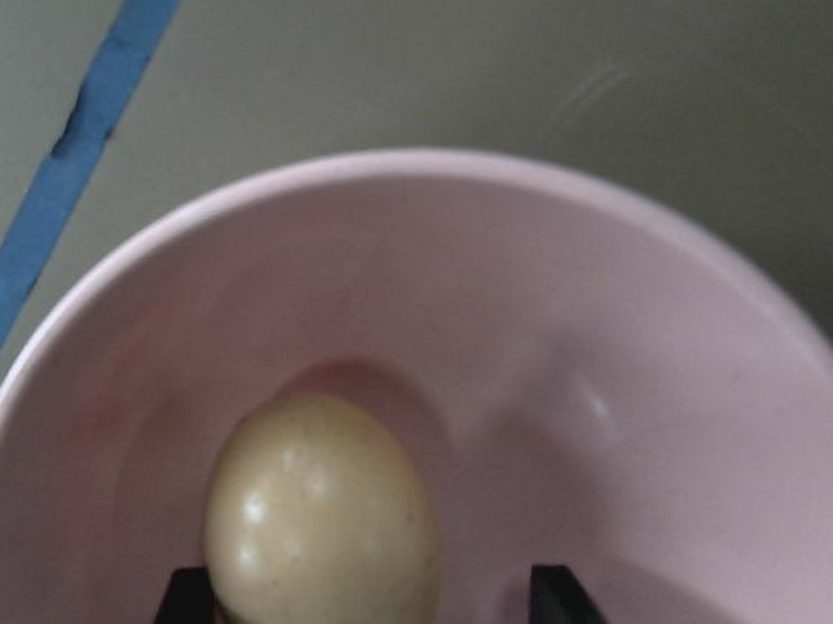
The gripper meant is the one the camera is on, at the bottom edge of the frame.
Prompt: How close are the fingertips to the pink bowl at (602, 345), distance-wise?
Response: It's 7.4cm.

